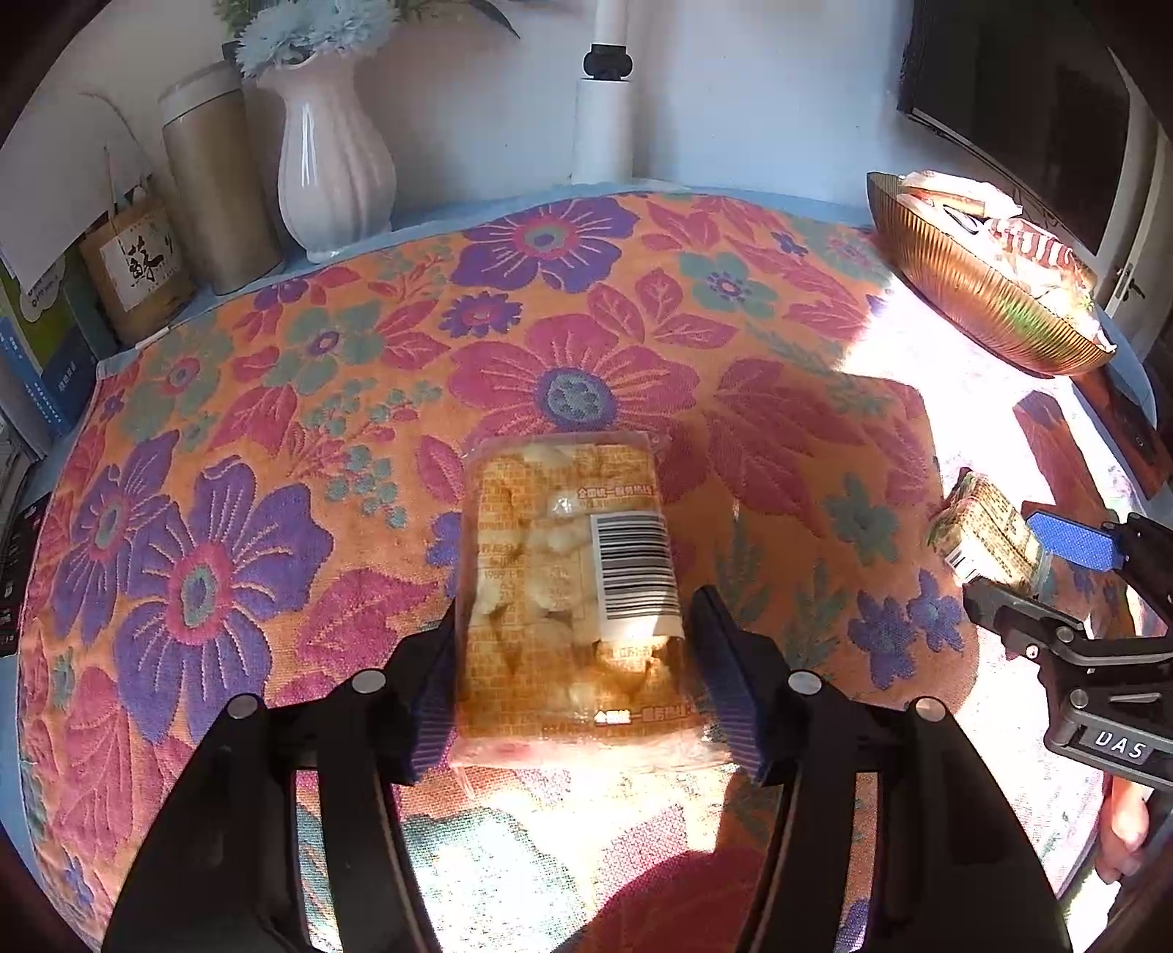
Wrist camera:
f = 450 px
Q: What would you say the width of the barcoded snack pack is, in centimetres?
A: Roughly 4.9 cm.
